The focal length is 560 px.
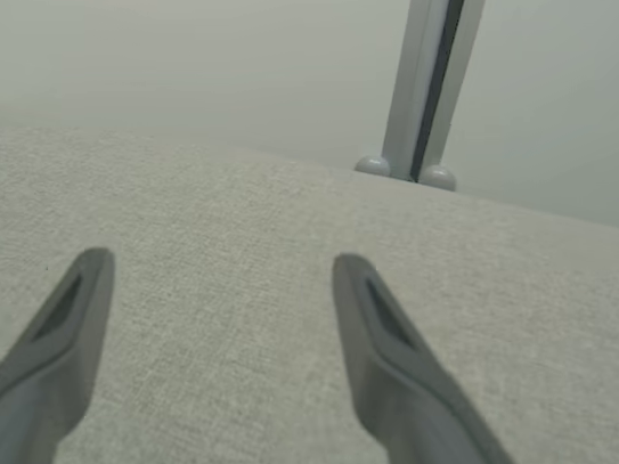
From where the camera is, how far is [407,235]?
28.3 centimetres

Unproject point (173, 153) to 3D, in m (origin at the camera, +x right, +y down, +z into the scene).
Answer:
(-0.086, -0.050, 0.346)

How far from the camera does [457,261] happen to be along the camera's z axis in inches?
10.55

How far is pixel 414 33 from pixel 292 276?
1.330 ft

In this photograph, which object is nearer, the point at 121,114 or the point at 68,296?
the point at 68,296

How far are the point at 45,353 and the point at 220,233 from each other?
18.7cm

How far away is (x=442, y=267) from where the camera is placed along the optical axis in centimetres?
26.0

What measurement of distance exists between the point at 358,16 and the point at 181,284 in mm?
432

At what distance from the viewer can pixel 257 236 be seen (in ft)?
0.86

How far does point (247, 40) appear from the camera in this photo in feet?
2.02

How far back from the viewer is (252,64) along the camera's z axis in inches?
24.69

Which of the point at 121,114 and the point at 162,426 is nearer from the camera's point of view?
the point at 162,426

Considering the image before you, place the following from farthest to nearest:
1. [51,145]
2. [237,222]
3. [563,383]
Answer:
[51,145] → [237,222] → [563,383]

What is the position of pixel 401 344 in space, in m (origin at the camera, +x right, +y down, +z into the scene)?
(0.014, 0.017, 0.087)

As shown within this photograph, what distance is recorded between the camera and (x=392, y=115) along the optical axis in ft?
2.02

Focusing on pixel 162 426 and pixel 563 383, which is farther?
pixel 563 383

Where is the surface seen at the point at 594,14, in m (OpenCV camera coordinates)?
(0.246, -0.190, 0.521)

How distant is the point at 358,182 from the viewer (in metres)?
0.34

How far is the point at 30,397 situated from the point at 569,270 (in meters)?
0.26

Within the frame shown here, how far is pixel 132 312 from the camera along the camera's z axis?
0.21 metres

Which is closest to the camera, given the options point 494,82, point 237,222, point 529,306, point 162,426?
point 162,426

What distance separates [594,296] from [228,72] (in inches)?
19.23

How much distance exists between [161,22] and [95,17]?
94 mm
